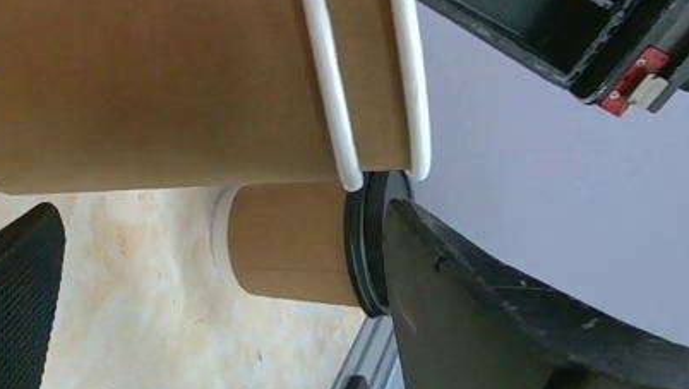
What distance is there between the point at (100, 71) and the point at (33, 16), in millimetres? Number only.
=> 17
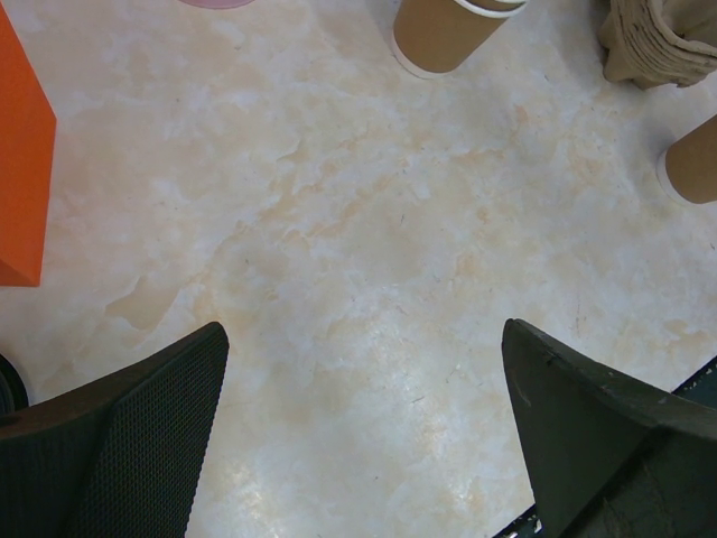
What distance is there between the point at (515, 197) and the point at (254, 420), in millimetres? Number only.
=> 274
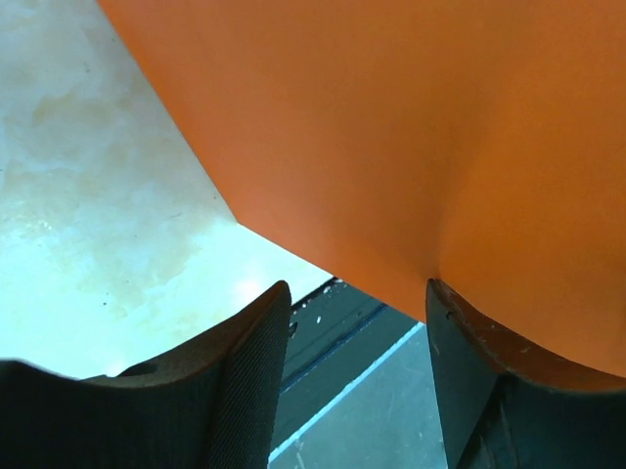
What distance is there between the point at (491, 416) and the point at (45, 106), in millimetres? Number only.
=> 213
